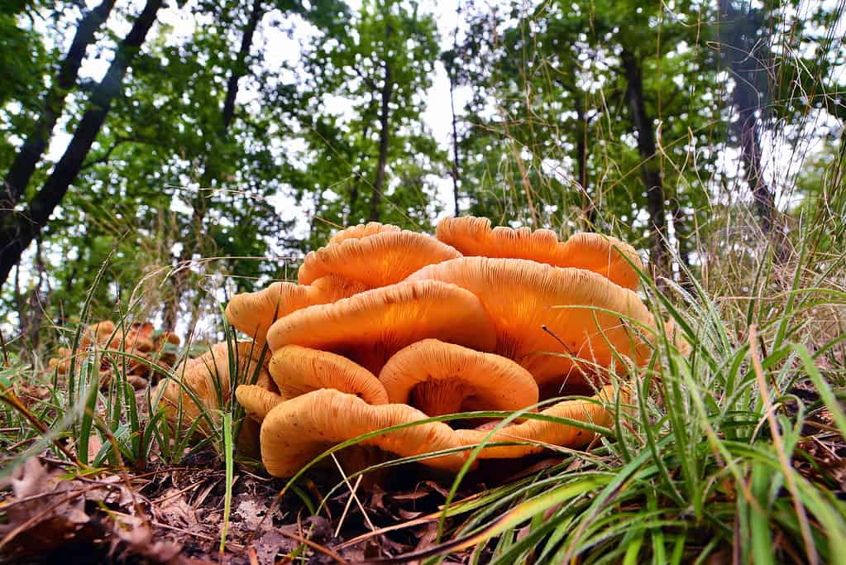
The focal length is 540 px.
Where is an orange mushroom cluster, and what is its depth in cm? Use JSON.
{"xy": [442, 339], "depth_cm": 27.7}
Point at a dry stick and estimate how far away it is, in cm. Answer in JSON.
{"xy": [352, 496], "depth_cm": 23.8}
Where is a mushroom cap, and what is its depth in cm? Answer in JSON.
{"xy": [552, 309], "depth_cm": 26.4}
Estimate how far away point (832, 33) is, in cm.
30.8
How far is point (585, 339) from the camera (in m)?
0.27
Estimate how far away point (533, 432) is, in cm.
22.7
